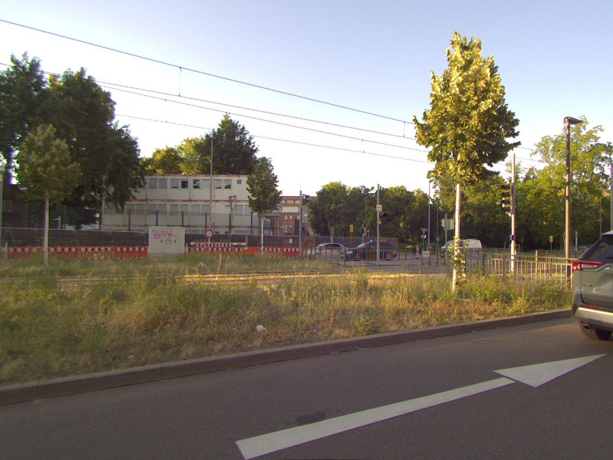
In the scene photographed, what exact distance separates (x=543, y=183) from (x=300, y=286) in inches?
2588

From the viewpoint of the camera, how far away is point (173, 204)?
43.7 m

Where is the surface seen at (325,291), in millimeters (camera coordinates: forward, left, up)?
(8037, -420, -1253)

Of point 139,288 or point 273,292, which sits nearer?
point 139,288

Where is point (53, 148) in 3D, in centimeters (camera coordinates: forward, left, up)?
(1690, 1087, 336)

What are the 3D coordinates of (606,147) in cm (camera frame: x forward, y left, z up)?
(5808, -4807, 1277)

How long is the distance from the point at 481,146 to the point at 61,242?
1255 inches

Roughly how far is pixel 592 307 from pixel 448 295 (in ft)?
9.84

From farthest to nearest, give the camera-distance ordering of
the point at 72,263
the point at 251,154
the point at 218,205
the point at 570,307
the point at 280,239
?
1. the point at 251,154
2. the point at 218,205
3. the point at 280,239
4. the point at 72,263
5. the point at 570,307

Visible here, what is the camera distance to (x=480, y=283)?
8.47 m

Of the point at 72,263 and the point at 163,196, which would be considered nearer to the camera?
the point at 72,263

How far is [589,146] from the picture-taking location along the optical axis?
63.9 m

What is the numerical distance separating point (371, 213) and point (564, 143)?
41588 mm

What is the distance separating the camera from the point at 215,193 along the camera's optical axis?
1716 inches

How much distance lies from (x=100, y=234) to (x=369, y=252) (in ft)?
71.8

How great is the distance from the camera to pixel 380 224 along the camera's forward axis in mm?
51989

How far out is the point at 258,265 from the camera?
17751 mm

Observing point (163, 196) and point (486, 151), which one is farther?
point (163, 196)

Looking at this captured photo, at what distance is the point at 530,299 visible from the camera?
8.00 meters

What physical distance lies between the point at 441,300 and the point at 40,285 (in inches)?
333

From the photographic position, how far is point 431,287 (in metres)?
9.28

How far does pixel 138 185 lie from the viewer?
43.9m

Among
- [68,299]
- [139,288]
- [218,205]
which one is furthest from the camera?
[218,205]
